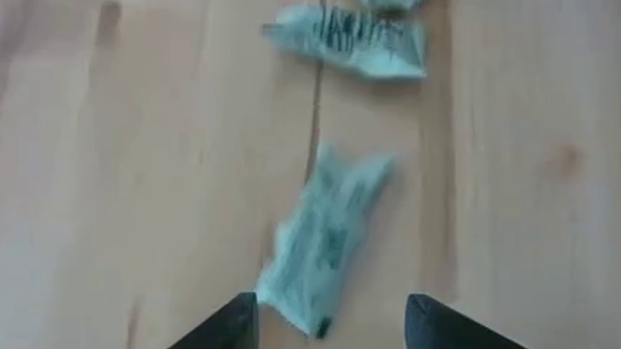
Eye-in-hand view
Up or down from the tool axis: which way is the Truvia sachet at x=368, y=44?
It's up.
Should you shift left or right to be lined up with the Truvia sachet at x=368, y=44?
Hmm, right.
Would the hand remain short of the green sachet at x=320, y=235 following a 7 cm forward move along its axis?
No
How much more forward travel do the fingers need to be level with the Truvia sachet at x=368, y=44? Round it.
About 0.07 m, forward only.
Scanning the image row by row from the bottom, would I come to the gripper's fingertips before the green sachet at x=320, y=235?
Yes.
